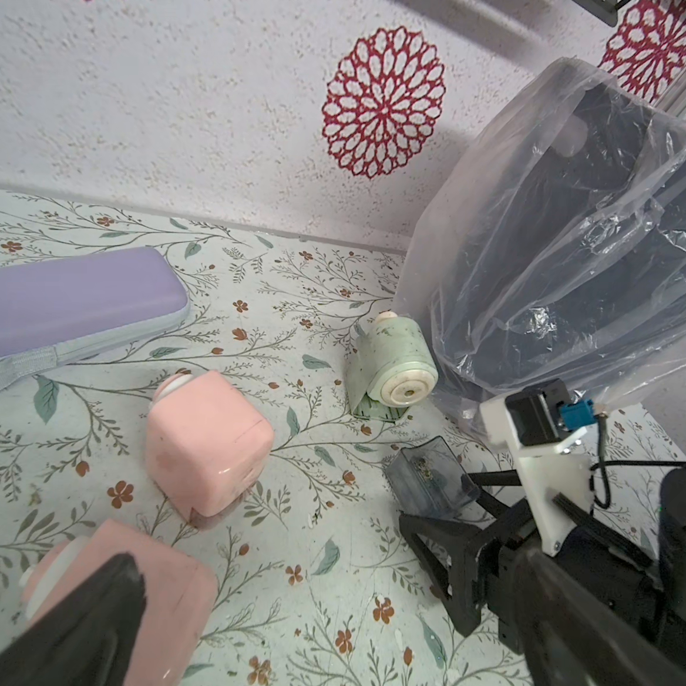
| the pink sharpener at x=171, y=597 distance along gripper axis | 4.4 cm |
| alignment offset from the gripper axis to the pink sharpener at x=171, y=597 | Left by 7.2 cm and down by 7.9 cm |
